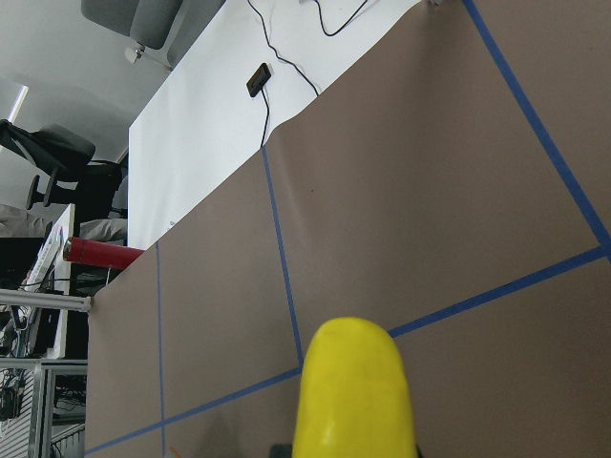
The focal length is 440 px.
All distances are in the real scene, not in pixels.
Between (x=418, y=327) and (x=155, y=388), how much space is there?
2.071 feet

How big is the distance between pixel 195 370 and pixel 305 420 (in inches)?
29.04

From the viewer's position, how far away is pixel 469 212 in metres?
0.488

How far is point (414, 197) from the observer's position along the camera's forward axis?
54.4cm

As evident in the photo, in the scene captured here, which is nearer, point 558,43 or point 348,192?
point 558,43

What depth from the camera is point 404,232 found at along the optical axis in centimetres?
54.4

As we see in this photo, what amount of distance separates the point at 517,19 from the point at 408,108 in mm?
155

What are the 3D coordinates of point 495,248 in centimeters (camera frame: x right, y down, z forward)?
(19.7, 2.2, 45.9)

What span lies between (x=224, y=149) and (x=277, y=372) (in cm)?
63.7

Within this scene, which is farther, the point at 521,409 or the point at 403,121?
the point at 403,121

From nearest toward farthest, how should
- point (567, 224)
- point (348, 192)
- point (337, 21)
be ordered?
point (567, 224)
point (348, 192)
point (337, 21)

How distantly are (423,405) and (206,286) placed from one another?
489 mm

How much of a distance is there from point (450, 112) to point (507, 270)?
0.205 m

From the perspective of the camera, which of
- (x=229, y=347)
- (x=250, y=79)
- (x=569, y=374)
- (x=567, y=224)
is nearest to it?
(x=569, y=374)

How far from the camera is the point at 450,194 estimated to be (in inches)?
20.10

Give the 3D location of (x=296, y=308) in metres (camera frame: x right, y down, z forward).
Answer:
(-0.014, 0.121, 0.654)

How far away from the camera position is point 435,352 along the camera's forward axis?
1.585 ft

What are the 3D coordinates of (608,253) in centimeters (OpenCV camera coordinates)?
(26.7, 2.3, 38.6)

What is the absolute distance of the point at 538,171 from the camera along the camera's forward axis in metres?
0.443

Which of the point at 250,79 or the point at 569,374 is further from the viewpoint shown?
the point at 250,79

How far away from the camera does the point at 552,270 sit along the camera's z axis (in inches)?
16.38

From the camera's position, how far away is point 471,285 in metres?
0.470

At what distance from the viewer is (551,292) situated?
1.355 ft
